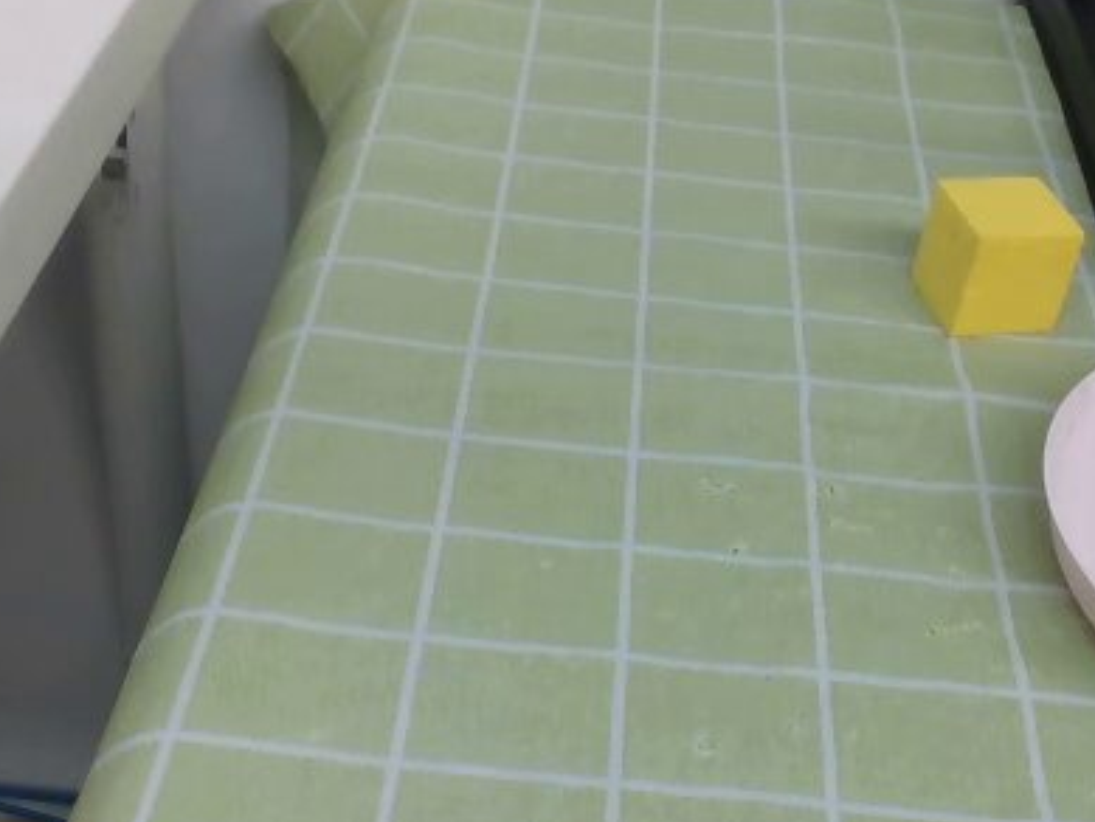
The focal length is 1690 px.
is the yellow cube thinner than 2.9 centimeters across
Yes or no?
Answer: no
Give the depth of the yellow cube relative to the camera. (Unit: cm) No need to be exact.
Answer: approximately 53 centimeters
